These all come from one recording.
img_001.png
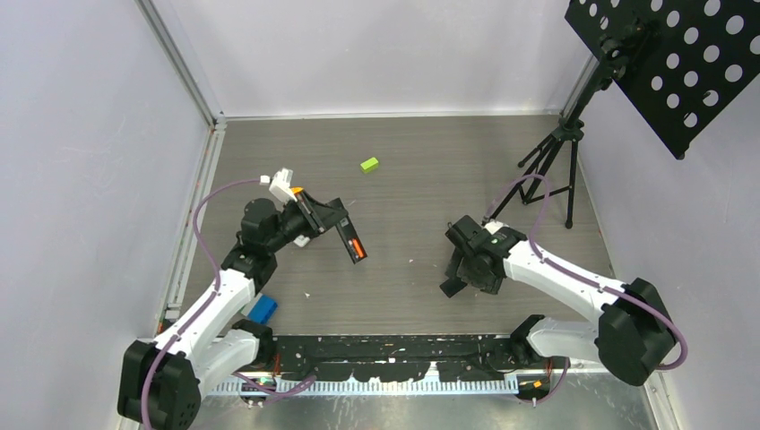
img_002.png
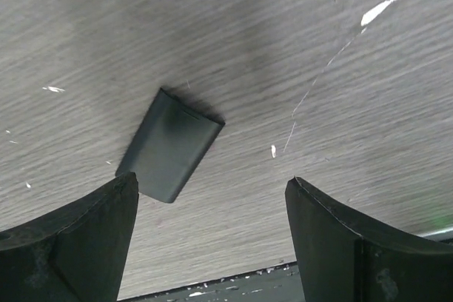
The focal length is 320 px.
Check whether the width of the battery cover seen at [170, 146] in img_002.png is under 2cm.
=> No.
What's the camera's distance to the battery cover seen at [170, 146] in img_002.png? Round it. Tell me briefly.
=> The z-distance from the camera to the battery cover seen at [170, 146] in img_002.png is 18cm.
